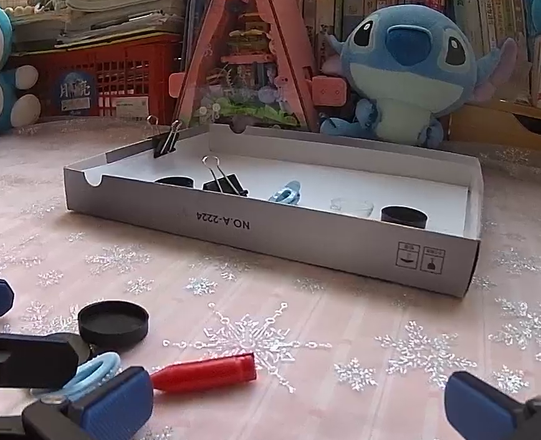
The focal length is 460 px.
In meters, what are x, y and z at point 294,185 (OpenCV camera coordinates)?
(0.018, -0.026, 0.354)

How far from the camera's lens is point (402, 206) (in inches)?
14.64

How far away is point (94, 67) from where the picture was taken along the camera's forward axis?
26.39 inches

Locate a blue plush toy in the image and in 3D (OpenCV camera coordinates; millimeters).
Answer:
[402, 69], at (130, -153, 438)

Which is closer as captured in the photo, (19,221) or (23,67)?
(19,221)

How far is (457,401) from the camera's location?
0.377 ft

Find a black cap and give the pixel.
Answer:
[404,216]

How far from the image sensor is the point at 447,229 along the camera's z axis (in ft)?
1.078

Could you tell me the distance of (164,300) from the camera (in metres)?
0.234

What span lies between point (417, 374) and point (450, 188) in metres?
0.276

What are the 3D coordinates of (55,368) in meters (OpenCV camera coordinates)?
(-0.078, 0.051, 0.147)

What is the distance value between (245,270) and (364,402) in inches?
4.57

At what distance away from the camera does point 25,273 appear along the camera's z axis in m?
0.257

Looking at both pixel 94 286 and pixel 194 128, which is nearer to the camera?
pixel 94 286

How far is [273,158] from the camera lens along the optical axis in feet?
1.650

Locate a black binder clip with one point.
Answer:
(223,181)

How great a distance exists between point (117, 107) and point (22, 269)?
46.6 centimetres

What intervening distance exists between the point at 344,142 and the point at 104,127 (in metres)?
0.375

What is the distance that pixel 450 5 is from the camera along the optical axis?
1.738 ft

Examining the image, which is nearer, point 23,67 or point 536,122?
point 536,122
